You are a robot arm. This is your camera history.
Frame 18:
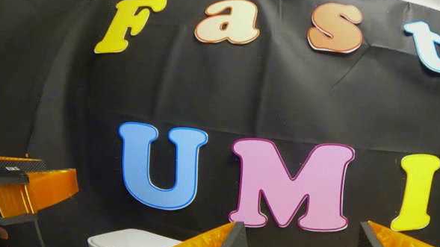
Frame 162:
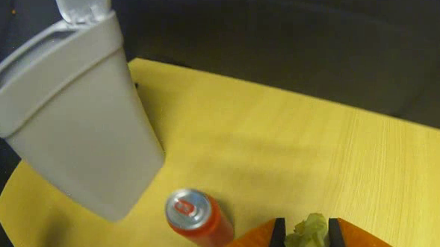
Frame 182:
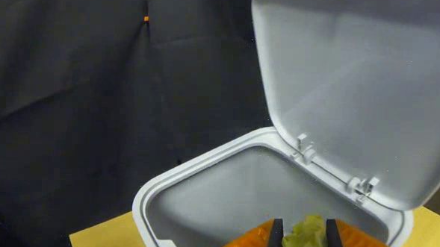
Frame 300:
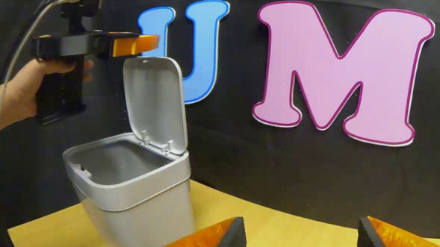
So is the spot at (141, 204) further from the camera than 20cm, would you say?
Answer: Yes
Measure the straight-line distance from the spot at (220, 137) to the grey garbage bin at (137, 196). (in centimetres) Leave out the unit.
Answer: 34.3
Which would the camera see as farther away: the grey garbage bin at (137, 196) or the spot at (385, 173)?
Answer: spot at (385, 173)
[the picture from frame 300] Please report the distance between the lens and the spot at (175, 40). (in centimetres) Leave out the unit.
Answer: 60.5
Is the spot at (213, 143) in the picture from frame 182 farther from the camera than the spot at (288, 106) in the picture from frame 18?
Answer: Yes
